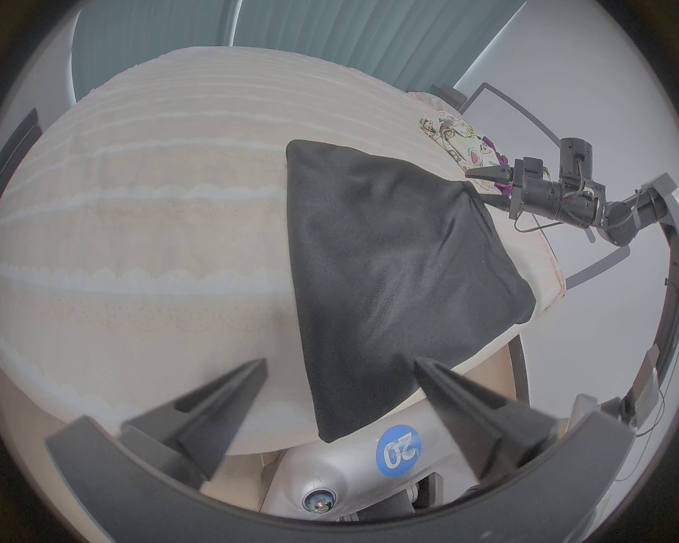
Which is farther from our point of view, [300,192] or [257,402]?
[300,192]

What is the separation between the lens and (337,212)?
0.435ft

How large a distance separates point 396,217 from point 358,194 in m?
0.04

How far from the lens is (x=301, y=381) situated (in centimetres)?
9.0

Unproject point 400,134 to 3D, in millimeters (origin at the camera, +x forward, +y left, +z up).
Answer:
(325, -133, 294)

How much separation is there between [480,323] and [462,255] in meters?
0.08

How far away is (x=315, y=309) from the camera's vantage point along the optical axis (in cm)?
10.3

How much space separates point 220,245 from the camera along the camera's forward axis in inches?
4.12

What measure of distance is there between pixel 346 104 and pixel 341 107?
48 mm

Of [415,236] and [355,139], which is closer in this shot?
[415,236]

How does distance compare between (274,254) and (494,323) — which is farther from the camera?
(494,323)

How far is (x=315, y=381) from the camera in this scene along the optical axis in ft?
0.30

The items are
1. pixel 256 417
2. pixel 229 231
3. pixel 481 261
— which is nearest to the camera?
pixel 256 417

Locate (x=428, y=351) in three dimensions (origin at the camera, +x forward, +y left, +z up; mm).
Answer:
(121, -67, -59)

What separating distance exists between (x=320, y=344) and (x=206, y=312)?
66 millimetres

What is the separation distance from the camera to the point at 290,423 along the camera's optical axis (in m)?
0.08

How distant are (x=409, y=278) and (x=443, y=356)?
70 millimetres

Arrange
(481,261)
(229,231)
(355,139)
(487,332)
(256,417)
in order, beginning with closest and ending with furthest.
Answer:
(256,417)
(229,231)
(487,332)
(481,261)
(355,139)

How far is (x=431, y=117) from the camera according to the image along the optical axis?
410mm

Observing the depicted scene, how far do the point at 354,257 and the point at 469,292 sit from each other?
132 mm

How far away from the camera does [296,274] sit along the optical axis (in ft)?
0.36

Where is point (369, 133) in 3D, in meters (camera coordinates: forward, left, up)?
(0.263, -0.053, 0.233)

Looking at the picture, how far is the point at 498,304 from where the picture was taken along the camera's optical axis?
0.17m
